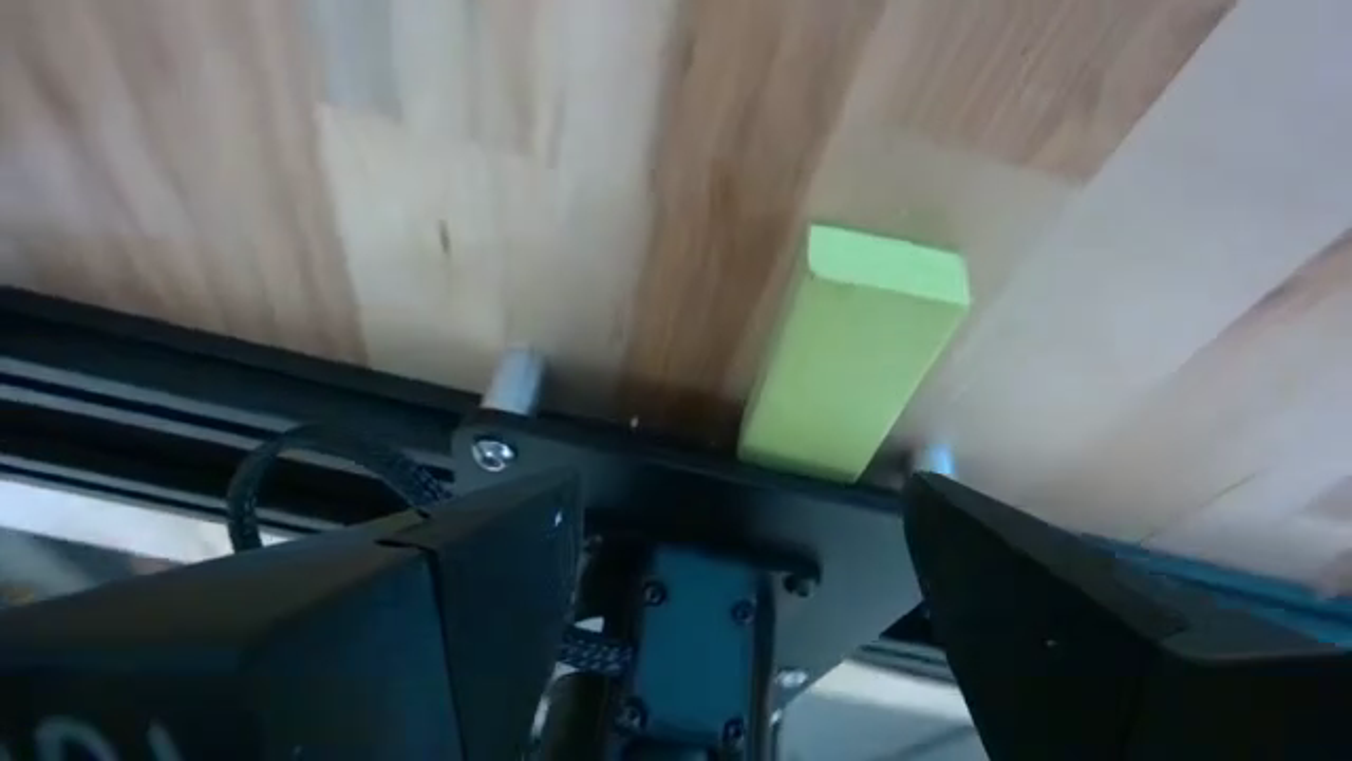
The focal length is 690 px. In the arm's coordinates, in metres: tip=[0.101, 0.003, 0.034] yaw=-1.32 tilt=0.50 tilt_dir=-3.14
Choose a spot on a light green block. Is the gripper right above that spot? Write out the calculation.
Light green block: pixel (875, 307)
Spot straight below the gripper: (763, 293)
Error right in the picture ≈ 0.021 m
Error up in the picture ≈ 0.006 m (as if seen from straight overhead; perspective puts the point's pixel below the landing spot)
Picture right, in the arm's axes = (cos(yaw), sin(yaw)) = (cos(-1.32), sin(-1.32)) = (0.248, -0.969)
Picture up, in the arm's axes = (-sin(yaw), cos(yaw)) = (0.969, 0.248)
Move = error right · picture right + error up · picture up = 0.021 · (0.248, -0.969) + 0.006 · (0.969, 0.248) = (0.011, -0.019) m
Goal = tip + move = (0.101, 0.003) + (0.011, -0.019) = (0.112, -0.016) m
Distance to move = √(0.011² + (-0.019)²) = 0.022 m
Lined up (within 0.02 m)? 0.022 ≥ 0.02, so no
